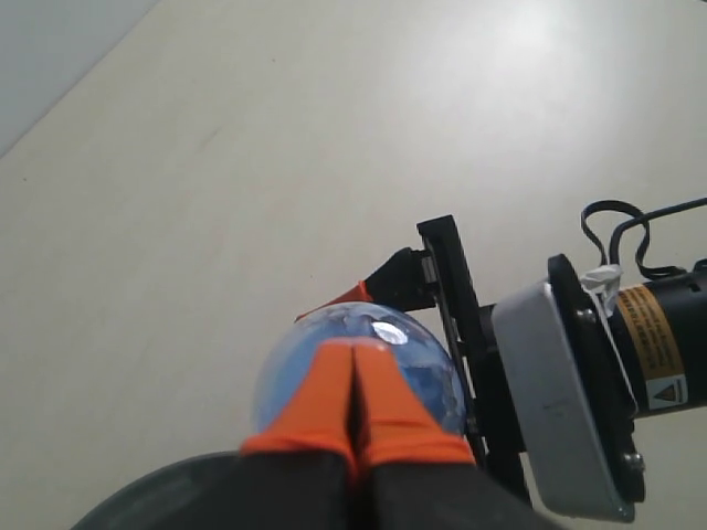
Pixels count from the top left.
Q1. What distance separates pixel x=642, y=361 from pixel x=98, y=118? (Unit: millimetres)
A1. 462

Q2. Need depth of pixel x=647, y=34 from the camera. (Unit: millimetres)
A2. 612

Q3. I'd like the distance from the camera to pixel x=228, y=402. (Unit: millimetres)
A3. 375

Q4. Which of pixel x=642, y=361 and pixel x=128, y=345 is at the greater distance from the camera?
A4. pixel x=128, y=345

